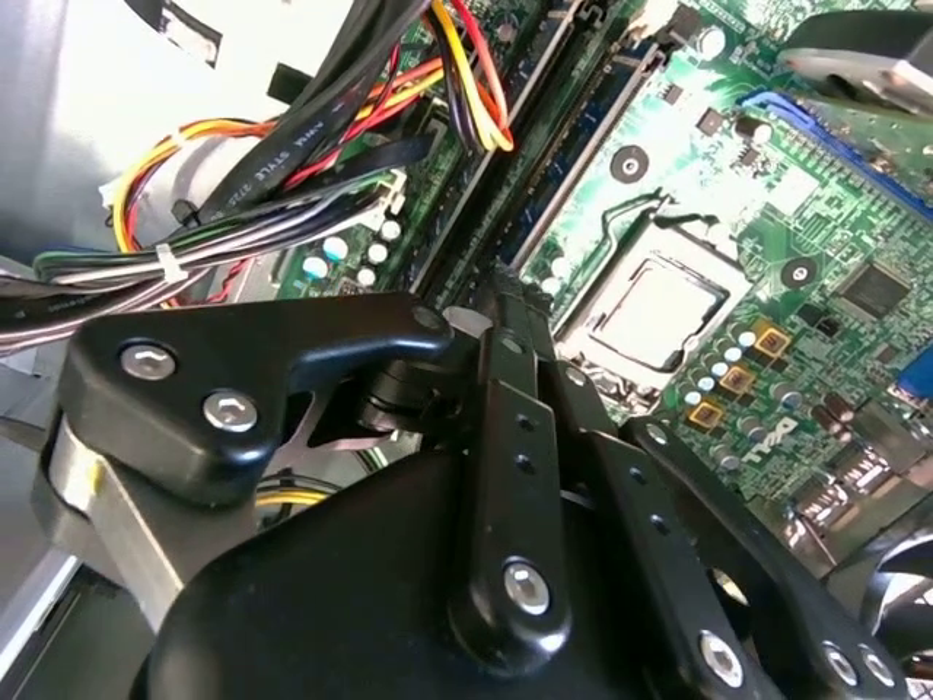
- More than 2 cm wide: is that true of the square processor socket located at [668, 290]?
(A) No (B) Yes
- (B) Yes
- How far from the camera would you say the square processor socket located at [668, 290] is?
(A) 19.5 cm (B) 13.2 cm
- (A) 19.5 cm
